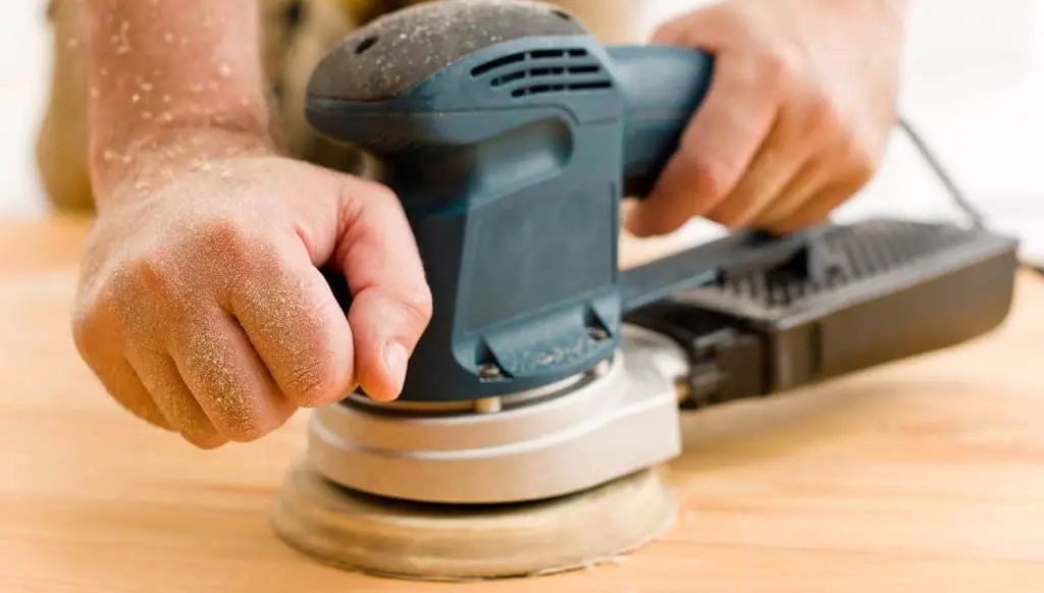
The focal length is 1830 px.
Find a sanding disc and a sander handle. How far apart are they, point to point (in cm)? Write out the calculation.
Sanding disc: at (469, 530), depth ~ 56.2 cm
Sander handle: at (657, 106), depth ~ 62.4 cm
Offset across the image ~ 15.1 cm
Depth offset = 62.4 - 56.2 = 6.2 cm
Distance = sqrt(offset across the image**2 + depth offset**2) = sqrt(15.1**2 + 6.2**2) = 16.3 cm
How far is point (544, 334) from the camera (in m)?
0.585
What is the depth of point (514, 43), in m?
0.556
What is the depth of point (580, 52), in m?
0.577
